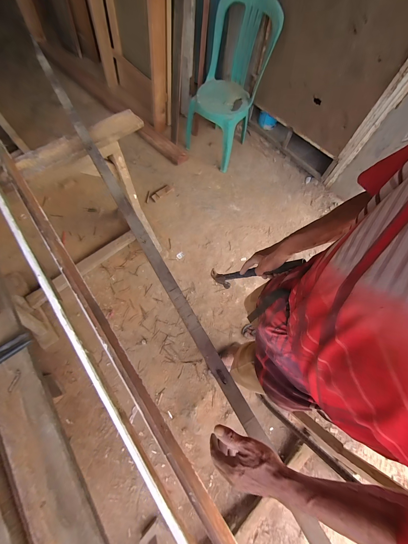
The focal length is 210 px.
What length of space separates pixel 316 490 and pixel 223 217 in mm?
1517

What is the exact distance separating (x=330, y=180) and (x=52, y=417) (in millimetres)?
2073

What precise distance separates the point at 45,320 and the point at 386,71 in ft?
7.949

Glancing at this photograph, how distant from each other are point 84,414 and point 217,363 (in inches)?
43.08

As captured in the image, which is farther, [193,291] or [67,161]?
[193,291]

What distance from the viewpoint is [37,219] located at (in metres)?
0.673

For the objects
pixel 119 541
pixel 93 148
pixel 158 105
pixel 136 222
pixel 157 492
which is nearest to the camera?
pixel 157 492

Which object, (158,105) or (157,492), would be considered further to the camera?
(158,105)

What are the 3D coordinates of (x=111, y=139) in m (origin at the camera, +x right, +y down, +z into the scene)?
(-0.388, -0.556, 0.878)

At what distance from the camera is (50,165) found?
78.7 centimetres

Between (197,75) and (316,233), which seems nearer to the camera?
(316,233)

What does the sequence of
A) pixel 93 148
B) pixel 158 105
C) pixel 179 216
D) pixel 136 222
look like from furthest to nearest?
pixel 158 105
pixel 179 216
pixel 93 148
pixel 136 222

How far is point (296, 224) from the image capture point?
1.675 m

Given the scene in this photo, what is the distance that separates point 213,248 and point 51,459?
4.248 feet

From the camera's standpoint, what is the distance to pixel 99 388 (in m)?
0.495

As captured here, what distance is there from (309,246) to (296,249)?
0.030 meters

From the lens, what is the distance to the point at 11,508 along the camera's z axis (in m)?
0.403

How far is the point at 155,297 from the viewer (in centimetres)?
139.8

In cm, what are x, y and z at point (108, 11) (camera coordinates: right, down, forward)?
(-75.6, -206.7, 166.3)

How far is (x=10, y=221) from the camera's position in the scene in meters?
0.649

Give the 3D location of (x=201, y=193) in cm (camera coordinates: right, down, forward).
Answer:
(-2.1, -64.5, 171.6)

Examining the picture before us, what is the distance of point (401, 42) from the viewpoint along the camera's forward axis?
104.9 centimetres

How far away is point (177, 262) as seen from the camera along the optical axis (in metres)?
1.453
